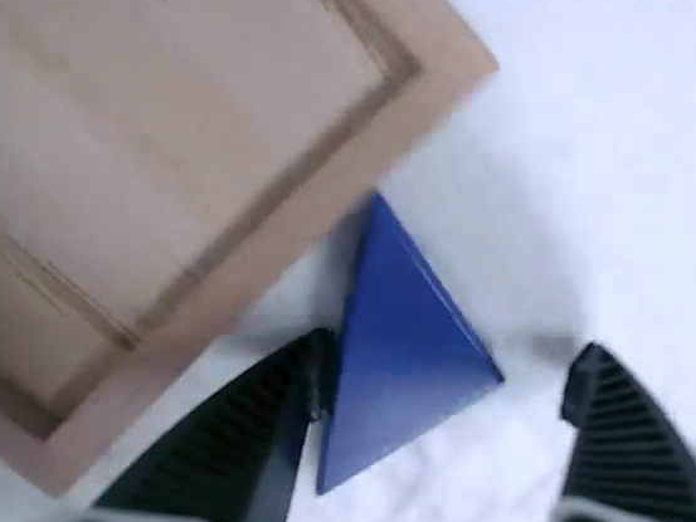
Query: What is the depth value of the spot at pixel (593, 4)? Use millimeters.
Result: approximately 100 mm
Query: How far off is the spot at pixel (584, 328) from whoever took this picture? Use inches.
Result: approximately 4.6 in
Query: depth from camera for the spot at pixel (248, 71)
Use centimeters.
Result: approximately 10.0 cm
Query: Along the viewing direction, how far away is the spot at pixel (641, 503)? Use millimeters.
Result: approximately 79 mm
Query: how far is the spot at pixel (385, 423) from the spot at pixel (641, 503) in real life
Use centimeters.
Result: approximately 5.1 cm
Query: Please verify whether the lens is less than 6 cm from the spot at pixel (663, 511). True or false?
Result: false
